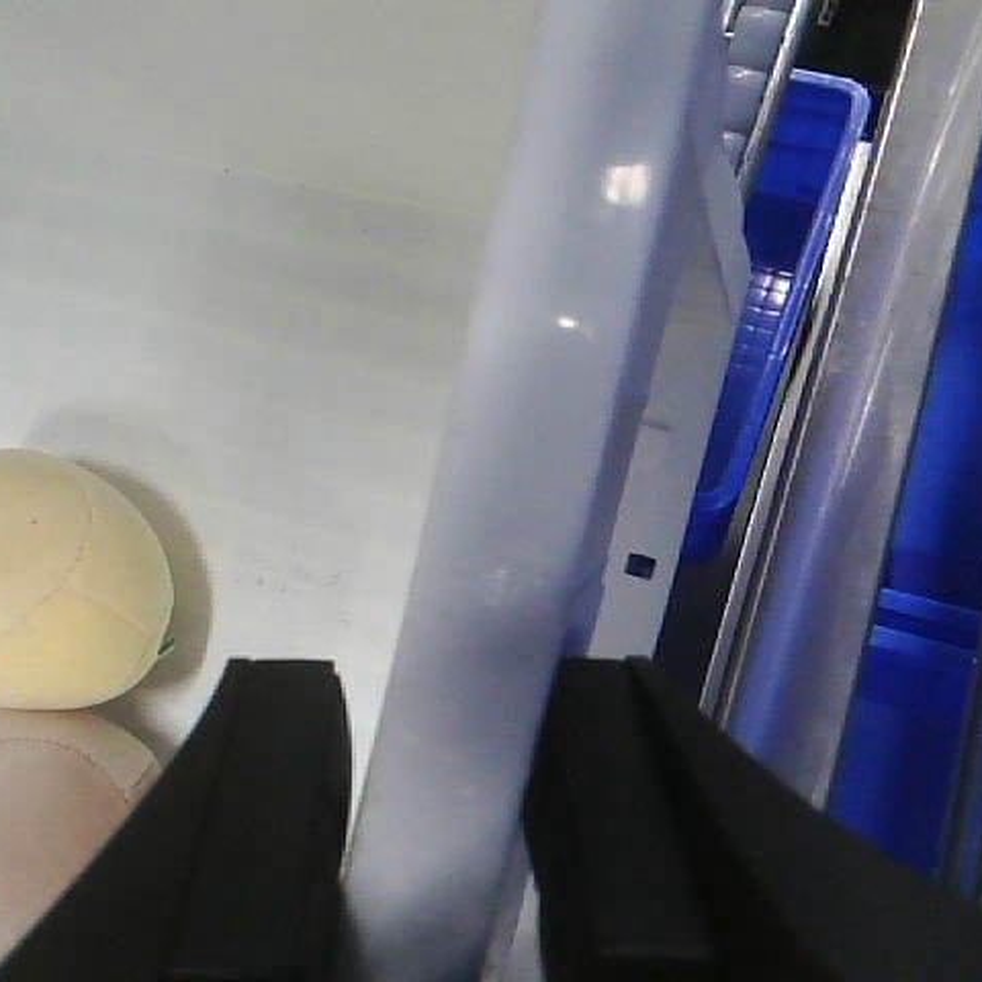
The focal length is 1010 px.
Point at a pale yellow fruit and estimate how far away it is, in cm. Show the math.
Position in the image: (15, 584)
Edges: (16, 451), (16, 706)
Size in the image = 706 - 451 = 255 px
Actual size ≈ 7.1 cm
Depth = focal length * actual size / size in the image = 1010 * 7.1 / 255 = 28.1 cm
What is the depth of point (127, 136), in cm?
33.5
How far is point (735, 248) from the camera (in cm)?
20.7
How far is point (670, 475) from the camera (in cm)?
23.2
